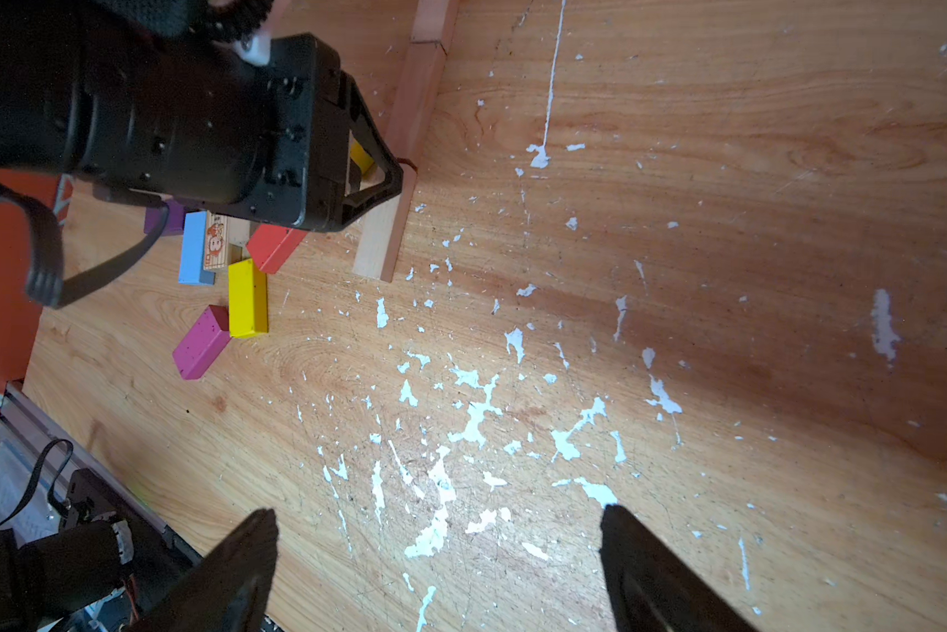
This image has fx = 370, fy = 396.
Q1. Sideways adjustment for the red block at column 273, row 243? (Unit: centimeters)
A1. 13.5 cm left.

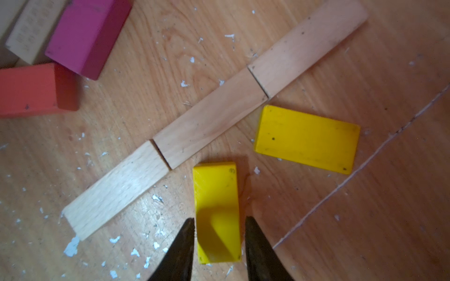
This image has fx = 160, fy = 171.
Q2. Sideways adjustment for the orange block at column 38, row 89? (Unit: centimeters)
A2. 12.7 cm left.

